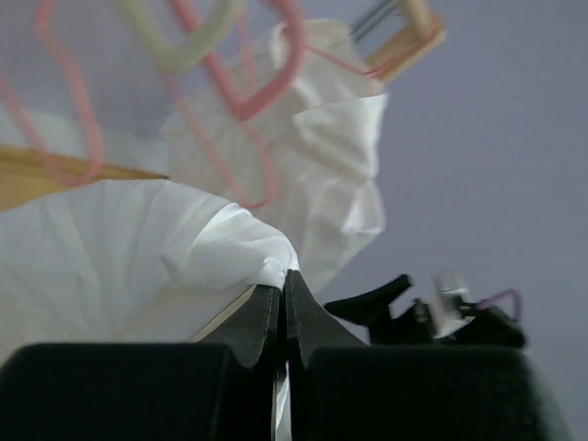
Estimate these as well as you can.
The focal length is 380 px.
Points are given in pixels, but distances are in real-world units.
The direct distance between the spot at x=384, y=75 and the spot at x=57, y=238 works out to 0.488 meters.
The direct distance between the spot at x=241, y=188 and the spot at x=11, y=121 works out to 0.378 meters.
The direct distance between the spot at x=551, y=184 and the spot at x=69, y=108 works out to 0.931 meters.
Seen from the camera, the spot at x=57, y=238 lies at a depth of 0.162 meters.
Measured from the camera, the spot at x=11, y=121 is 0.591 meters away.
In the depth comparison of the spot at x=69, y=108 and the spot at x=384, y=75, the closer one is the spot at x=384, y=75.
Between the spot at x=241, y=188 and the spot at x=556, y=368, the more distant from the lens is the spot at x=556, y=368.
